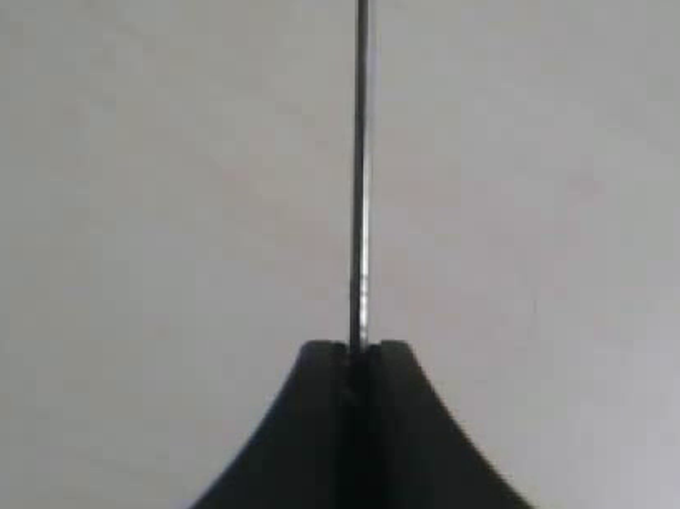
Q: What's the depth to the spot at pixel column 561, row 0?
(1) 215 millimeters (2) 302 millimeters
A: (2)
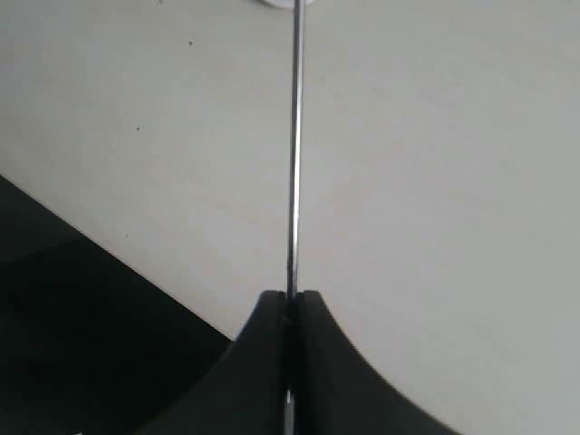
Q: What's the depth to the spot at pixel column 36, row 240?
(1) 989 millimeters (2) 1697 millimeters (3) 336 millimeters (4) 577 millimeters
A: (3)
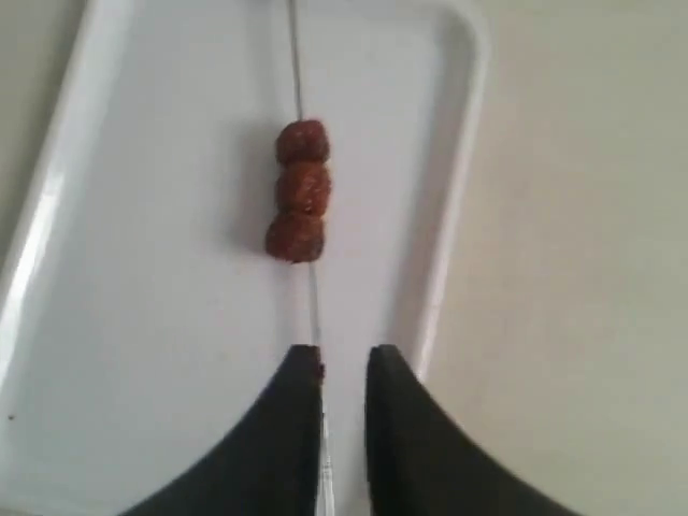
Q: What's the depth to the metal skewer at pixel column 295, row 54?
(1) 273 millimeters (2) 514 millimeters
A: (1)
